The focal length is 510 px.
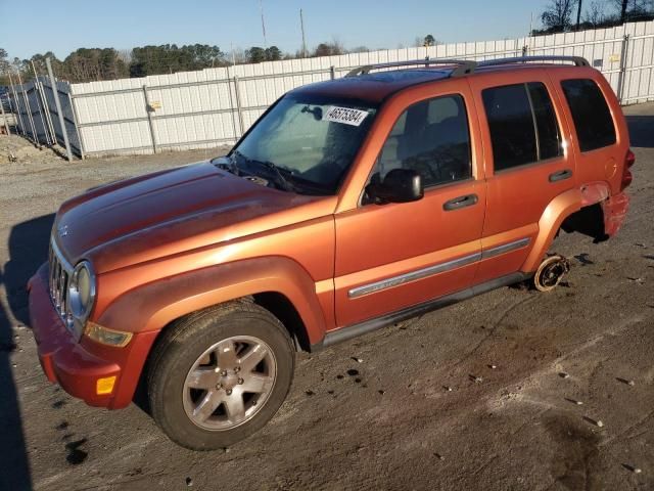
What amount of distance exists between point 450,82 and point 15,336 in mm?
3934

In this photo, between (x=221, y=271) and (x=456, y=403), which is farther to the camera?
(x=456, y=403)

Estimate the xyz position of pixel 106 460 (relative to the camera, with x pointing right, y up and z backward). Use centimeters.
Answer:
(-122, -119, -285)

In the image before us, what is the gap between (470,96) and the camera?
3.47 m

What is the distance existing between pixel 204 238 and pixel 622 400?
2.67m

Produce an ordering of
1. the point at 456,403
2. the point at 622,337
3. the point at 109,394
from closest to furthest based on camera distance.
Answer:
the point at 109,394, the point at 456,403, the point at 622,337

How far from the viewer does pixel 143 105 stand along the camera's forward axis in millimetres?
14633

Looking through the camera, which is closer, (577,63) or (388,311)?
(388,311)

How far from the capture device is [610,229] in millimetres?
4434

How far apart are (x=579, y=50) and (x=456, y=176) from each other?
53.5 feet

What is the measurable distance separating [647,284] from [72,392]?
463cm

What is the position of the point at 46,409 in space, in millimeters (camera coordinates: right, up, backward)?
(-1793, -1048, -3291)

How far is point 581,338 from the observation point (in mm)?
3863

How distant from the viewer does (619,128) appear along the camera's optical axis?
4.25 metres

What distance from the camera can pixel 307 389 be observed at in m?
3.43

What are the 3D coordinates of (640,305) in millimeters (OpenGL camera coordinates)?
(2604, -497, -4281)

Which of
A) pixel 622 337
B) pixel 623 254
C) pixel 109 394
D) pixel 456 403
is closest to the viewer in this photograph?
pixel 109 394

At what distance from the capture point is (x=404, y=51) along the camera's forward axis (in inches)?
615

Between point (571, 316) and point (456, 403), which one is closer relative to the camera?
point (456, 403)

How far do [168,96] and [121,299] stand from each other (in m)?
13.4

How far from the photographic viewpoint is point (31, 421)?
317 cm

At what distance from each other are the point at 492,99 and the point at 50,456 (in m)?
3.54

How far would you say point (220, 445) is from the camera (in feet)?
9.46
